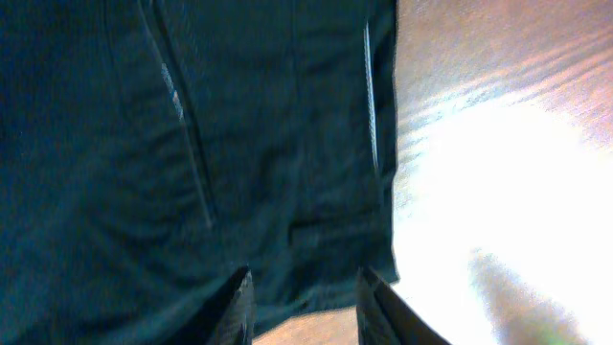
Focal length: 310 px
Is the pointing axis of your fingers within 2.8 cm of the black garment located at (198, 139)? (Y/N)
N

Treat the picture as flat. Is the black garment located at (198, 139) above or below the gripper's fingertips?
above

